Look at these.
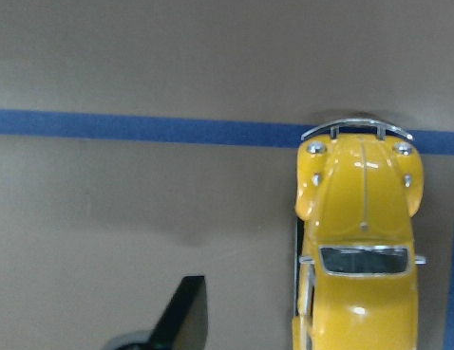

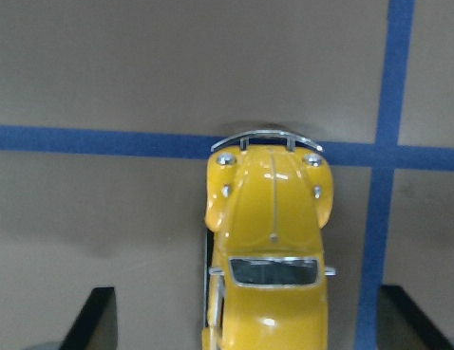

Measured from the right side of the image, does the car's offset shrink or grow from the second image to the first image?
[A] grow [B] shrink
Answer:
[B] shrink
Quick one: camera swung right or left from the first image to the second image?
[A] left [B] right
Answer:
[B] right
